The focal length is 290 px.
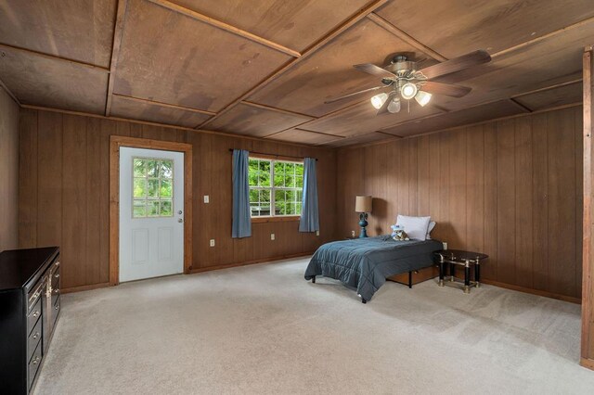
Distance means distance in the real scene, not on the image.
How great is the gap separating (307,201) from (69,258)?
4.07m

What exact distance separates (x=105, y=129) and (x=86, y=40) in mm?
2367

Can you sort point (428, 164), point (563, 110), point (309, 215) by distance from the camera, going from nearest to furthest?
point (563, 110) → point (428, 164) → point (309, 215)

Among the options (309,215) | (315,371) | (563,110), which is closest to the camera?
(315,371)

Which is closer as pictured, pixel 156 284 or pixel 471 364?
pixel 471 364

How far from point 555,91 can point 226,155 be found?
15.1 ft

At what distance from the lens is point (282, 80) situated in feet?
9.24

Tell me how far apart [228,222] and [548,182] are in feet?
15.7

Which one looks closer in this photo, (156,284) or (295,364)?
(295,364)

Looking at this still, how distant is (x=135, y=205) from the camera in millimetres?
4426

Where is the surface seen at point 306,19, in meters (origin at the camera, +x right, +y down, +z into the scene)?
(0.06, -1.14, 1.88)

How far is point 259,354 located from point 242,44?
243cm

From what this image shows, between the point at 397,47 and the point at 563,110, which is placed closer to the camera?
the point at 397,47

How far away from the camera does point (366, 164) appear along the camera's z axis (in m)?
6.19

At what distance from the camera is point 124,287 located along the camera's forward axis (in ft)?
13.4

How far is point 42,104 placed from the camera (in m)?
3.62

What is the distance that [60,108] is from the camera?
376cm

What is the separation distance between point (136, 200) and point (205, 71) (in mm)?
2649

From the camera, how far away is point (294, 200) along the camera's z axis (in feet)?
20.7

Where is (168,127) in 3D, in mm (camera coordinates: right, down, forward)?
(-2037, -1110, 4645)

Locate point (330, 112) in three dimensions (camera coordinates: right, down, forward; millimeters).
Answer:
(454, -1139, 3930)

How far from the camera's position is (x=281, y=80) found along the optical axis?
282 cm

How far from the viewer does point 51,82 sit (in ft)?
9.62
